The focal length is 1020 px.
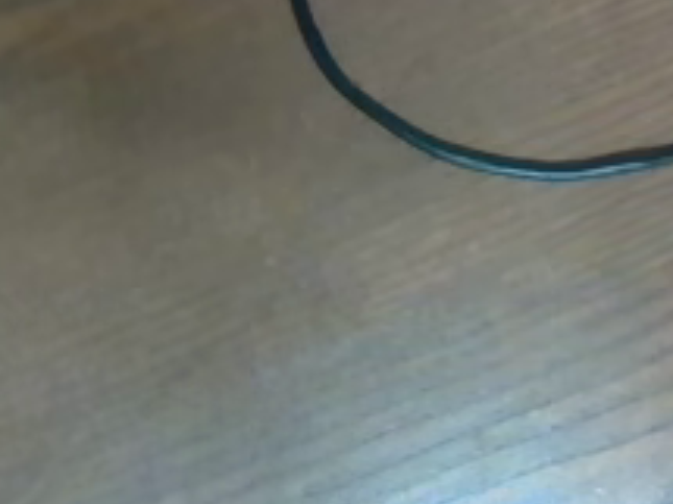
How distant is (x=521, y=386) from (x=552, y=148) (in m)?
0.071

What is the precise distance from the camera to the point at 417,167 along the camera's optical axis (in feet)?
0.981

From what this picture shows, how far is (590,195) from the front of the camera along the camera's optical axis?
0.984 feet

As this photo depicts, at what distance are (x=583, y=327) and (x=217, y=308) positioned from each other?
0.107m

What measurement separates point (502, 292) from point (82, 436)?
127mm

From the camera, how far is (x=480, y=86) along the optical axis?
30.2cm

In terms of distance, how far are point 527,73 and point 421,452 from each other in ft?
0.380

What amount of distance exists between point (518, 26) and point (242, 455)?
15.0 cm

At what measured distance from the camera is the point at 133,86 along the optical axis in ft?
0.979

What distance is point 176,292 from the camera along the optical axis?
0.964ft

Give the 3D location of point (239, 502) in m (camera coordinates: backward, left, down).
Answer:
(-0.289, 0.027, 0.071)

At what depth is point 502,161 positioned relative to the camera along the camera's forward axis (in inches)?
11.75

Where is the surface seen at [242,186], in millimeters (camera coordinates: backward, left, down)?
(-297, 27, -19)

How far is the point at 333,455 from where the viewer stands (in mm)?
291

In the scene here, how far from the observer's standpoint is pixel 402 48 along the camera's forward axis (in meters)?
0.302

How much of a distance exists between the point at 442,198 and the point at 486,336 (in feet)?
0.138

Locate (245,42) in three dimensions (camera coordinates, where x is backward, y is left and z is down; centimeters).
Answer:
(-30.0, 2.7, -6.2)

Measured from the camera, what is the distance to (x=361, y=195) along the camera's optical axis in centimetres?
29.8
